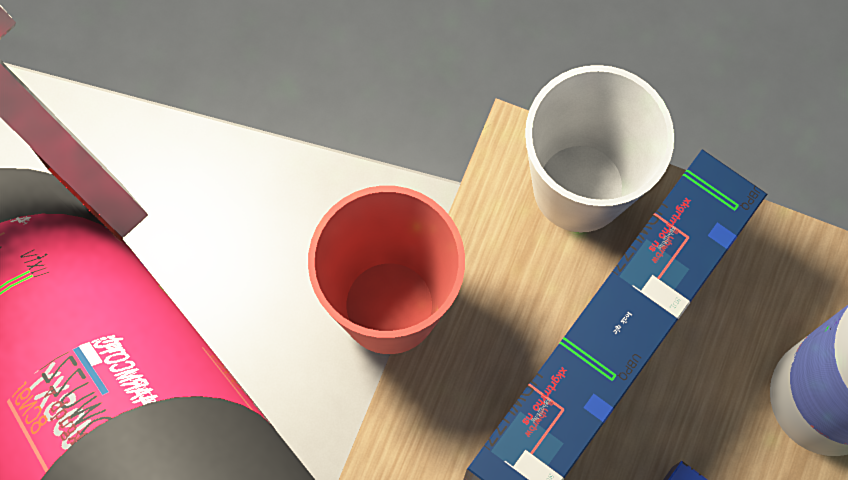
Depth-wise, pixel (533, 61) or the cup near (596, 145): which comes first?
The cup near (596, 145) is closest.
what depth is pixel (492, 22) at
Roughly 1.496 m from the viewpoint.
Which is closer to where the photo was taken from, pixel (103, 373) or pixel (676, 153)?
Should be pixel (103, 373).
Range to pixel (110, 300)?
Around 0.401 m.
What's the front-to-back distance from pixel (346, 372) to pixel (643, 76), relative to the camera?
0.752 m, approximately.
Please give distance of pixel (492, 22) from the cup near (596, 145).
Around 0.762 m.
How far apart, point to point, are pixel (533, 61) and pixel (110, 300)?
Just about 1.119 m.
